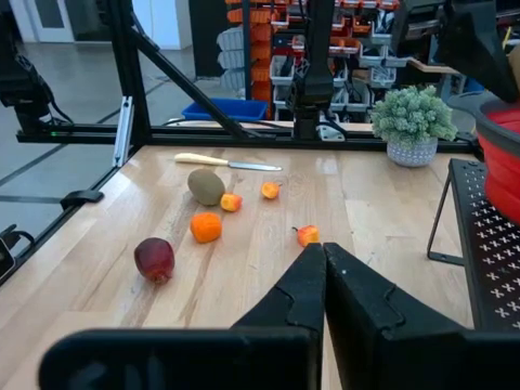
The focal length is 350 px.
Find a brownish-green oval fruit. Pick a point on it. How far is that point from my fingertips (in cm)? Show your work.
Where the fingertips would meet: pixel (320, 256), depth ≈ 10.9 cm
Brownish-green oval fruit: pixel (206, 185), depth ≈ 54.4 cm
Ahead = object depth − fingertip depth = 54.4 − 10.9 = 43.5 cm
Right of the fingertips ≈ -13.5 cm
Down from the fingertips ≈ -3.5 cm
Total distance = √(ahead² + right² + down²) = √(43.5² + (-13.5)² + (-3.5)²) = 45.7 cm
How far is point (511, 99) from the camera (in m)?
0.264
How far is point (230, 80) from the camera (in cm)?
282.5
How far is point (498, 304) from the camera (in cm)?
20.8
